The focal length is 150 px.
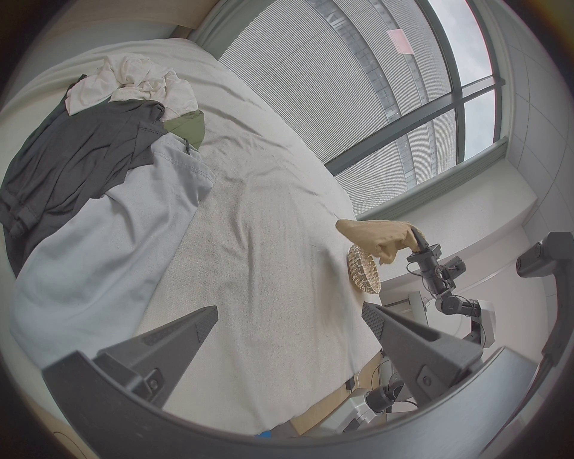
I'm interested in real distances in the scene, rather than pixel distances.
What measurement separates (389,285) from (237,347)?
7.736 ft

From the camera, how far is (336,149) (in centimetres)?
134.7

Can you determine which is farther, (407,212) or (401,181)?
(407,212)

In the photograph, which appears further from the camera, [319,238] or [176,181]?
[319,238]

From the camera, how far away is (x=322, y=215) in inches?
27.10

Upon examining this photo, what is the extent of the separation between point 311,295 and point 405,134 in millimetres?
1636

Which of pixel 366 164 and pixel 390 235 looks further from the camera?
pixel 366 164

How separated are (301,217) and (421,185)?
1848 mm

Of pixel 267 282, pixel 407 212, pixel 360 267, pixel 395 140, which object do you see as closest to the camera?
pixel 267 282

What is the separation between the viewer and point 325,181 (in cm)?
101.8

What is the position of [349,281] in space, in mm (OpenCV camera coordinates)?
(280, 224, 632)

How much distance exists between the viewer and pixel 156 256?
0.157 m

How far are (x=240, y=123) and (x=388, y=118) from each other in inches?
54.67

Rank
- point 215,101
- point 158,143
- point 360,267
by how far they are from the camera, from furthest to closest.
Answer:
1. point 360,267
2. point 215,101
3. point 158,143

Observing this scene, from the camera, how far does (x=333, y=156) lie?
4.646 feet

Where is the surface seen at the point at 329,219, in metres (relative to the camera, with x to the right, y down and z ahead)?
(0.208, -0.053, 0.735)

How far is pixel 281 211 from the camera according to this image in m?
0.446

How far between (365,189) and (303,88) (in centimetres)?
120.9

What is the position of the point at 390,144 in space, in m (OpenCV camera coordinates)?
(0.986, -0.806, 1.169)

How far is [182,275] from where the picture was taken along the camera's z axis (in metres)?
0.187

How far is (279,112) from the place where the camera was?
3.372 ft

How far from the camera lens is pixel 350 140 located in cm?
126.2

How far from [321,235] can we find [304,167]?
1.324 feet
